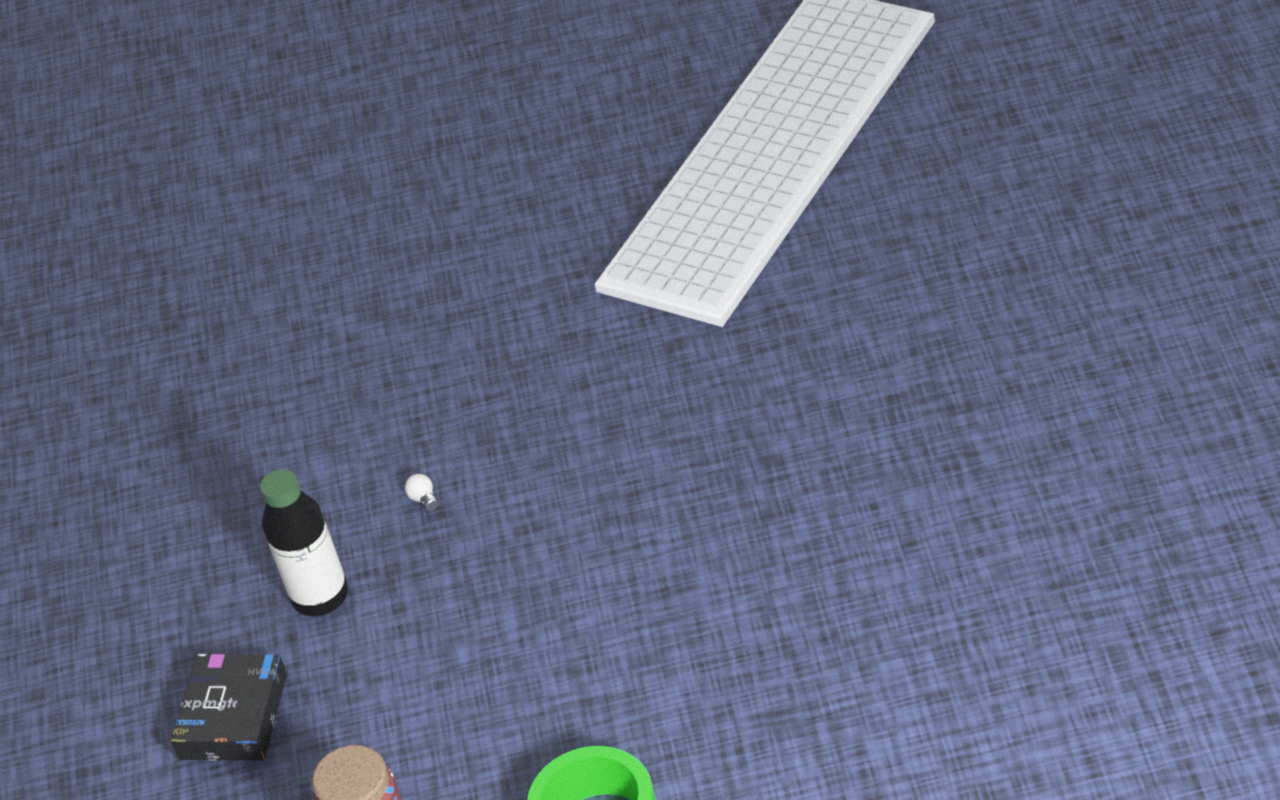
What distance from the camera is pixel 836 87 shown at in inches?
117.64

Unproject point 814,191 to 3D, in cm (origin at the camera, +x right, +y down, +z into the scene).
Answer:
(15.9, -19.0, 291.2)

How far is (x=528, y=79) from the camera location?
309.8 centimetres

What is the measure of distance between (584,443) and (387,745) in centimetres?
34.5

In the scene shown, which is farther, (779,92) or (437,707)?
(779,92)

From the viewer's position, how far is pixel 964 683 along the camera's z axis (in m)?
2.501

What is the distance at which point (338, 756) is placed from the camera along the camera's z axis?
7.970 ft

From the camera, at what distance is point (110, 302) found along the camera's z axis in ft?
9.764

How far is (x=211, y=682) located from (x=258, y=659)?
42 mm

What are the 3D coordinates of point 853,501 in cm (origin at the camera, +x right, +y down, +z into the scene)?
(17.8, 8.4, 265.2)

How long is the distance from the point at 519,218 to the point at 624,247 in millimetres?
125

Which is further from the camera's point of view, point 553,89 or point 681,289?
point 553,89

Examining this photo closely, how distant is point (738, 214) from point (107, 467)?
2.001ft

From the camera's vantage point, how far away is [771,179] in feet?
9.565

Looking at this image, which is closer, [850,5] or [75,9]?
[850,5]

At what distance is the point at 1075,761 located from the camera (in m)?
2.432

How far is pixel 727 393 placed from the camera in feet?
9.060
